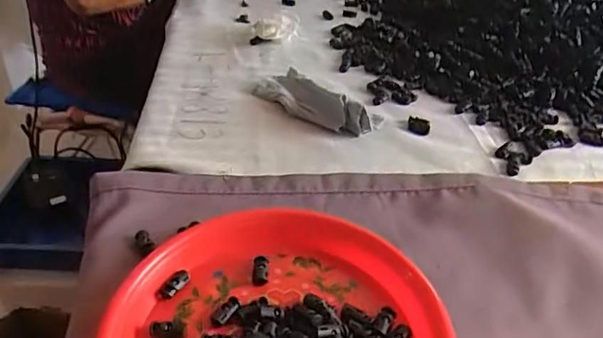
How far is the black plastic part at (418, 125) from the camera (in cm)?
65.6
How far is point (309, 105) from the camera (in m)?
0.65
